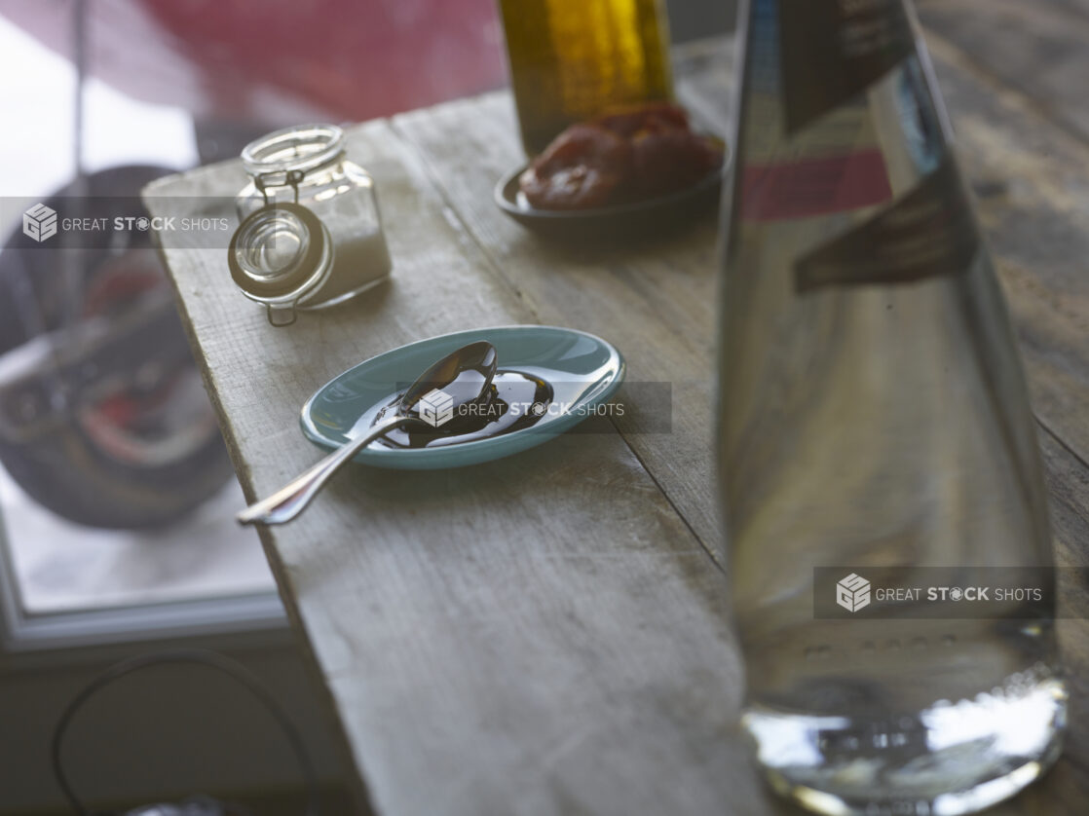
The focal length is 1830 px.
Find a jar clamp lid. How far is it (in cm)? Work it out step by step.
Location: (280, 250)
Endpoints: (278, 325), (284, 169)
Apparent span = sqrt((284 - 278)^2 + (325 - 169)^2) = 156 px
True span: about 8.3 cm
Distance = focal length * true span / apparent span = 1830 * 8.3 / 156 = 97.4 cm
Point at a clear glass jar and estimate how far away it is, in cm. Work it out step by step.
Location: (305, 223)
Endpoints: (303, 126), (310, 308)
Apparent span = sqrt((310 - 303)^2 + (308 - 126)^2) = 182 px
True span: about 9.9 cm
Distance = focal length * true span / apparent span = 1830 * 9.9 / 182 = 99.5 cm
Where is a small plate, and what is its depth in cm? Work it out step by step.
Location: (513, 350)
Endpoints: (302, 421), (624, 367)
Apparent span = sqrt((624 - 302)^2 + (421 - 367)^2) = 326 px
True span: about 15.1 cm
Distance = focal length * true span / apparent span = 1830 * 15.1 / 326 = 84.8 cm
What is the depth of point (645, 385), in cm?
87.9
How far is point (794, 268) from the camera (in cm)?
62.8
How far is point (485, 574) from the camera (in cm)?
73.6
